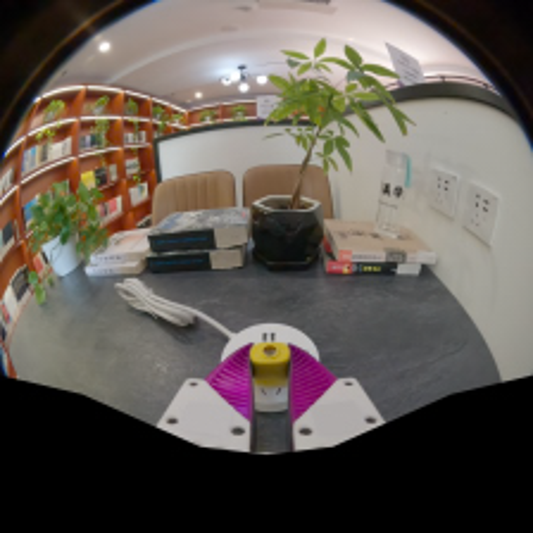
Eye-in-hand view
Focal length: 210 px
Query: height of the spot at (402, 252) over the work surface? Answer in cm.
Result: About 4.8 cm.
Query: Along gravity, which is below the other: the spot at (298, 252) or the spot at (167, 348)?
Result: The spot at (167, 348).
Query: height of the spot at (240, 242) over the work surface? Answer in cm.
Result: About 5.3 cm.
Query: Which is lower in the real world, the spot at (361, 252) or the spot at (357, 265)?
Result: The spot at (357, 265).
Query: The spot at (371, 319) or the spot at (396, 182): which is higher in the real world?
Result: The spot at (396, 182).
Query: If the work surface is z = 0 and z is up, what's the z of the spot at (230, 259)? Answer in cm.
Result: About 2.2 cm.
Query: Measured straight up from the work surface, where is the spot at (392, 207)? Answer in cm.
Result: About 11.8 cm.
